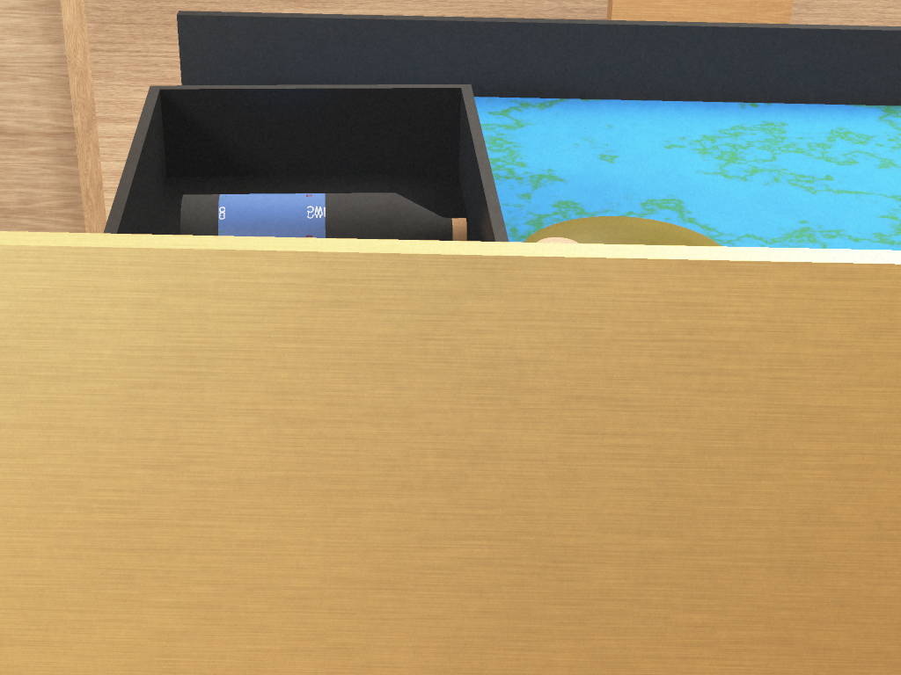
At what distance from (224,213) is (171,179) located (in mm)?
309

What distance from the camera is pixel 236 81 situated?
2.179m

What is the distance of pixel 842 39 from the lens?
214.2 centimetres

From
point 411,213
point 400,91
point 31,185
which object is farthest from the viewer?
point 31,185

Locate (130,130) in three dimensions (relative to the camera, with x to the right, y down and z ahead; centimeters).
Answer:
(-87.5, -56.7, 407.2)

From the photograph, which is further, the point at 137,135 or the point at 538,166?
the point at 538,166

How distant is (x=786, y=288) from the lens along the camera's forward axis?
946 millimetres

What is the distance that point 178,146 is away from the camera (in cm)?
187.7

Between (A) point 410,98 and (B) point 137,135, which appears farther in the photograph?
(A) point 410,98

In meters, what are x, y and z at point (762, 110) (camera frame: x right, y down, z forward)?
(0.453, -0.330, 2.162)

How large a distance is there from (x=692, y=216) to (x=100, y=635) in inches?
39.07

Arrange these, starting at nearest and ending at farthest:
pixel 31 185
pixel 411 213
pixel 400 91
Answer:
pixel 411 213 → pixel 400 91 → pixel 31 185

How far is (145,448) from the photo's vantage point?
100.9 centimetres

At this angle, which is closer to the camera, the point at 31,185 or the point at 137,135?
the point at 137,135

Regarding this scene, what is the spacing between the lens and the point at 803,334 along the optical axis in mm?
962

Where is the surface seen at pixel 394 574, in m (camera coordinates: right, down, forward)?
(-0.040, 0.169, 1.059)

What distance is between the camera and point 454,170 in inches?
75.54

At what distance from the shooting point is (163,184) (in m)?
1.858

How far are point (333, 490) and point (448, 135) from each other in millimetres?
946

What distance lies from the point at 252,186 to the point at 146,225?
8.38 inches

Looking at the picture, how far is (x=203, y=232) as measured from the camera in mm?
1601

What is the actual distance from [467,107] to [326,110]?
7.37 inches

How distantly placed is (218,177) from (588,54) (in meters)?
0.595
